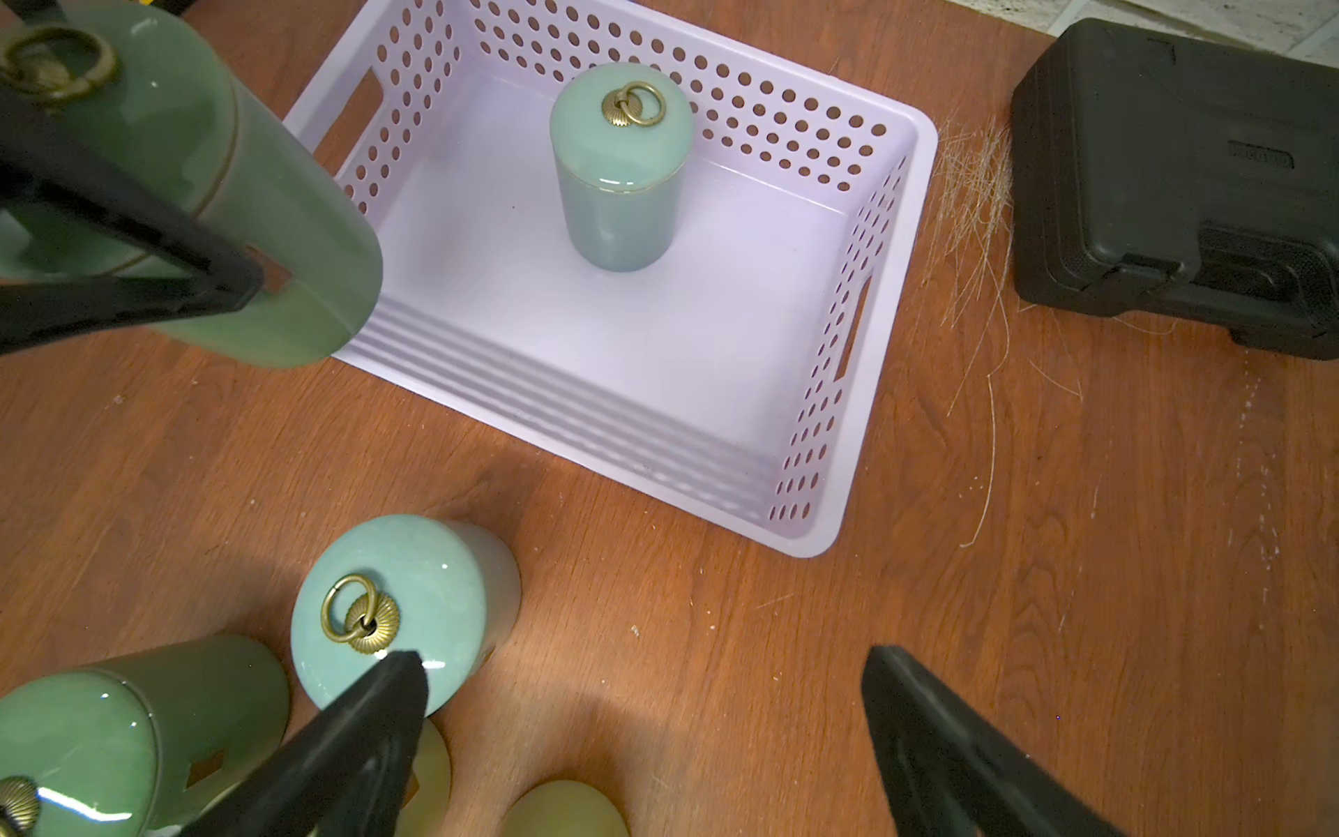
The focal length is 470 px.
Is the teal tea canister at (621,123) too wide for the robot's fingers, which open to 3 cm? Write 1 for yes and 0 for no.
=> 1
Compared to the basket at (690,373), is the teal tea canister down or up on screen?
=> Up.
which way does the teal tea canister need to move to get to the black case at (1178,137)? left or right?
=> Right.
